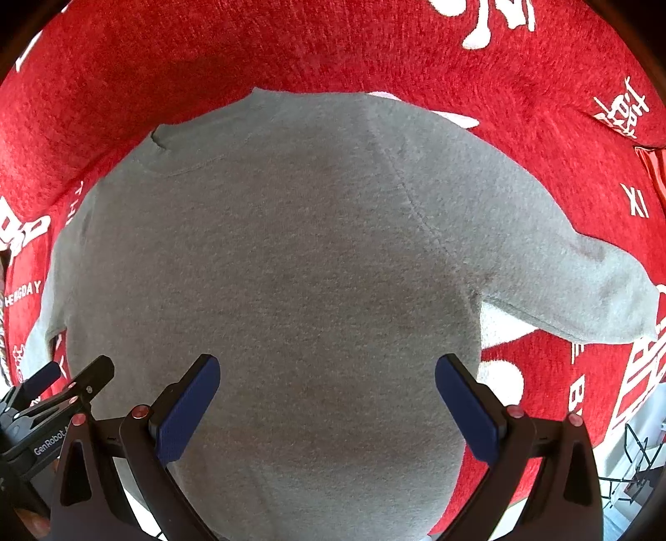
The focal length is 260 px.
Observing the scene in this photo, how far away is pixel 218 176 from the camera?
182 mm

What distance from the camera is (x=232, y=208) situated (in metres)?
0.17

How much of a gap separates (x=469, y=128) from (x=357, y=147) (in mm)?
115

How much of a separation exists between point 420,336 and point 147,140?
321 mm

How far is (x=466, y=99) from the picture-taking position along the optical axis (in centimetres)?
17.9

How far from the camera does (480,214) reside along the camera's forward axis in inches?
6.19

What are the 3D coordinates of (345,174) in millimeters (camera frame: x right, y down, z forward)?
(14, -74, 170)

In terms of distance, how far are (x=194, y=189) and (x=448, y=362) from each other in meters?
0.21

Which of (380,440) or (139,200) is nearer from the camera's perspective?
(380,440)

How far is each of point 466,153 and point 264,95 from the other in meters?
0.19

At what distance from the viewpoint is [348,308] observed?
0.15 m

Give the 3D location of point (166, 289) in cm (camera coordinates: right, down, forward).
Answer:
(-12.3, 0.9, 16.9)

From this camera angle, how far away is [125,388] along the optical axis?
0.16 meters

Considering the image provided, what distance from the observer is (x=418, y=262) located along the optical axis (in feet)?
0.51

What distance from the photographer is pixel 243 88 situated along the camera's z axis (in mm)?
184

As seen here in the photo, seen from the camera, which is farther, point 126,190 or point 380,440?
point 126,190

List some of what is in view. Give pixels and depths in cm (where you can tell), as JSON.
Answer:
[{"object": "sweater", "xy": [283, 271], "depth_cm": 16.3}, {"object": "wire rack", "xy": [637, 462]}]
